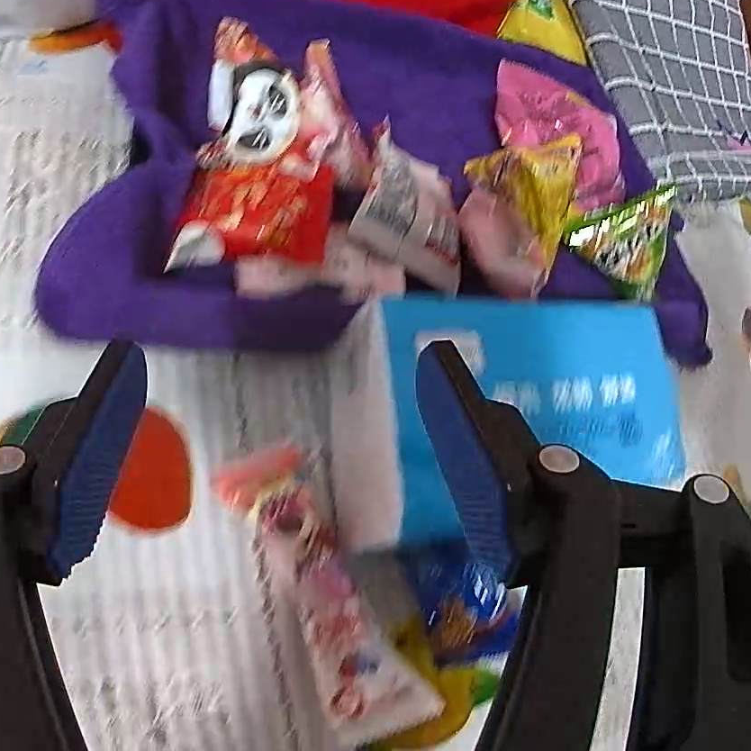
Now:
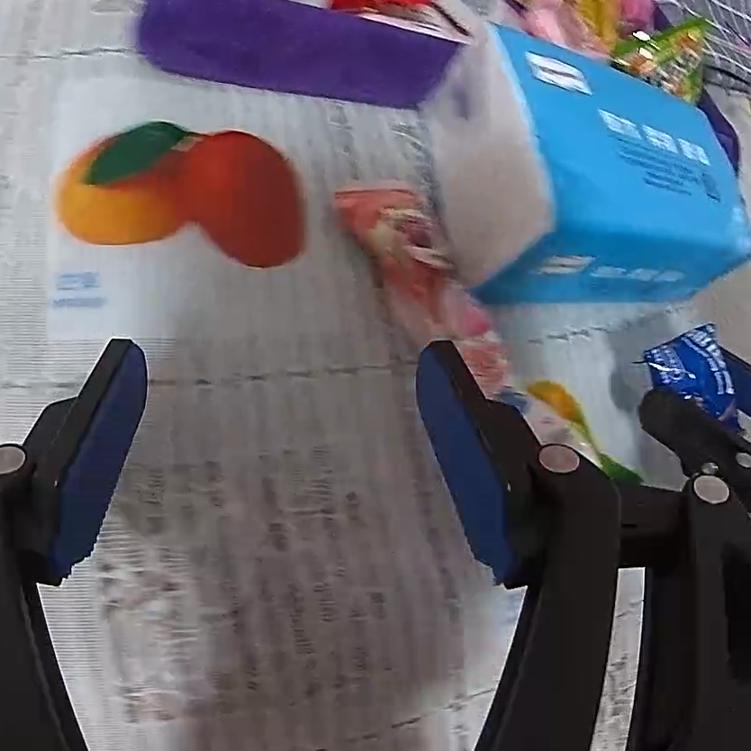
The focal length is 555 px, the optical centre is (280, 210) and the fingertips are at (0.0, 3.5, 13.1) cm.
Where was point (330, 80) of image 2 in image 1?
[225, 343]
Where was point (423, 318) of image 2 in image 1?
[293, 584]
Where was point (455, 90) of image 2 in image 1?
[347, 356]
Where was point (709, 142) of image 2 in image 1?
[645, 358]
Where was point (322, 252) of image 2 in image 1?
[205, 519]
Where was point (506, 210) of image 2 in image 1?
[374, 499]
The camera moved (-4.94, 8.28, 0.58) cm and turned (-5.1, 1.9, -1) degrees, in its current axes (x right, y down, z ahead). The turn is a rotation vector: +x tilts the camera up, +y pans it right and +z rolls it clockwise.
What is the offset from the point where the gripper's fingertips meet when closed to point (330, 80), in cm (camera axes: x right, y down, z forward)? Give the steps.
Match in image 1: (225, 343)
Lens distortion: small
Corrected for the turn = (225, 343) rotated by (5.1, -1.9, 1) degrees = (206, 291)
Parallax in y = 291 - 80 = 211 px
Pixels from centre = 291 - 210 = 81 px
Depth = (focal length * move down - pixels from centre * move ahead) / parallax = (555 * 8.28 - 81 * 0.58) / 211 = (4595.4 - 46.98) / 211 = 4548.42 / 211 = 21.6 cm
Right of the camera ≈ 2.0 cm
Down from the camera ≈ -5.2 cm
From the fingertips = (right, down, depth) - fingertips = (2.0, -5.2, 21.6) - (0.0, 3.5, 13.1) = (2.0, -8.7, 8.5) cm
Between the fingers? no
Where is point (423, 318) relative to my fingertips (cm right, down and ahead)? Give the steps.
Match in image 1: (293, 584)
Lens distortion: too large to triangulate
Estimated depth ≈ 17.1 cm
Right of the camera ≈ 4.6 cm
Down from the camera ≈ 3.4 cm
From the fingertips = (right, down, depth) - fingertips = (4.6, 3.4, 17.1) - (0.0, 3.5, 13.1) = (4.6, -0.1, 4.0) cm
Between the fingers? no
